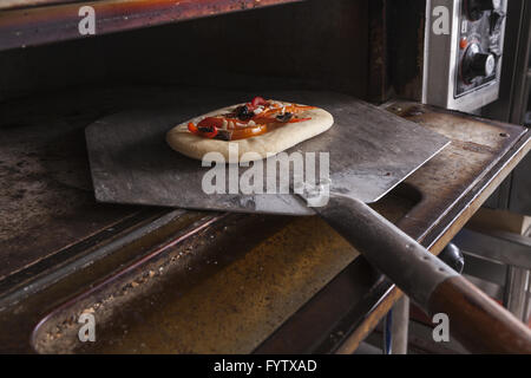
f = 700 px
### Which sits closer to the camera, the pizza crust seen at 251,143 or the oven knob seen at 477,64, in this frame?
The pizza crust

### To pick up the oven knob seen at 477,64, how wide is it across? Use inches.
1.9 inches

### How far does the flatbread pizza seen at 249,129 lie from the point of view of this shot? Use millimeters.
863 millimeters

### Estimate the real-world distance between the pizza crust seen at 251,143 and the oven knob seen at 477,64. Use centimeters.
38.5 centimeters

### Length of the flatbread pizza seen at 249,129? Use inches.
8.2 inches

